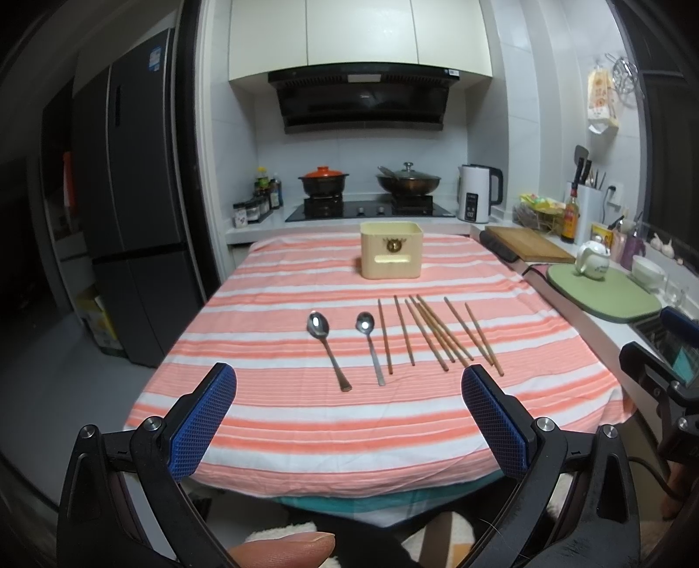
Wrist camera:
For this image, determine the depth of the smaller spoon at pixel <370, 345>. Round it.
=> ~47 centimeters
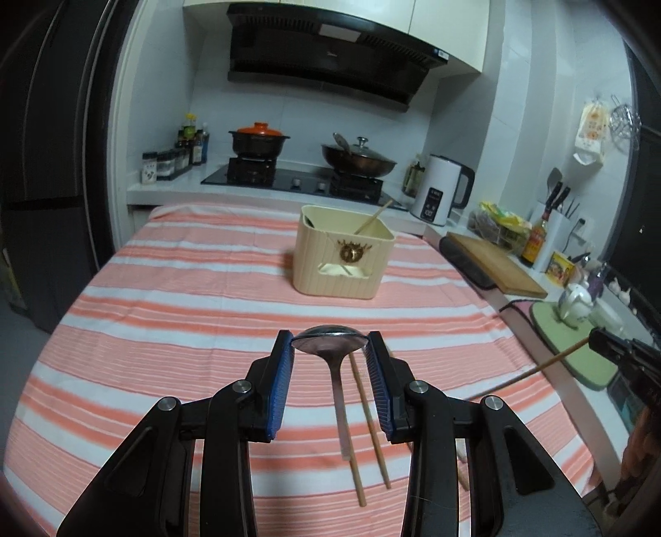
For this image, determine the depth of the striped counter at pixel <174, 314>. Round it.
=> ~33 centimeters
